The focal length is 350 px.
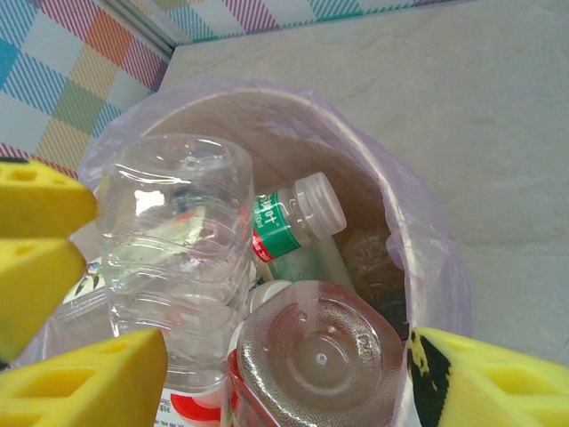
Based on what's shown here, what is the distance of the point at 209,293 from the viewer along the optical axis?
14.8 centimetres

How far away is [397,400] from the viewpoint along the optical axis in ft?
0.41

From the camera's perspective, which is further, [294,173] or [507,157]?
[507,157]

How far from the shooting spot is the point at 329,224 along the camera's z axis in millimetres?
206

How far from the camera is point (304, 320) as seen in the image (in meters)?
0.15

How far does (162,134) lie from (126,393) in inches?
8.50

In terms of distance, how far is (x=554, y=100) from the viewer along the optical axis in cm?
39.2

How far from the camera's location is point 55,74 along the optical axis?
2.294ft

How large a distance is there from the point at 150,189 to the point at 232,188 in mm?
36

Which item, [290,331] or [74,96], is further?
[74,96]

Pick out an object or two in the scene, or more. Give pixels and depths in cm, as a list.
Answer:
- red-labelled bottle (316, 357): 14.1 cm
- bin (418, 230): 14.1 cm

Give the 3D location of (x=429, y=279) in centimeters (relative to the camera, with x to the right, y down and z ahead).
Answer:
(5.6, 2.5, 13.1)

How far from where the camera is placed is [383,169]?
151 millimetres

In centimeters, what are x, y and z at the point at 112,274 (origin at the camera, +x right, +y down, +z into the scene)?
(-7.2, 2.6, 14.9)

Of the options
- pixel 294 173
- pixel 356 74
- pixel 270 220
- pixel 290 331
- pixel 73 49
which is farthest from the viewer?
pixel 73 49

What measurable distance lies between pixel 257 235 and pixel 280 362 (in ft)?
0.29

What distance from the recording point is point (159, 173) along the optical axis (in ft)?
0.51

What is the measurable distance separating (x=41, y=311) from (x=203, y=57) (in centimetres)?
76.6
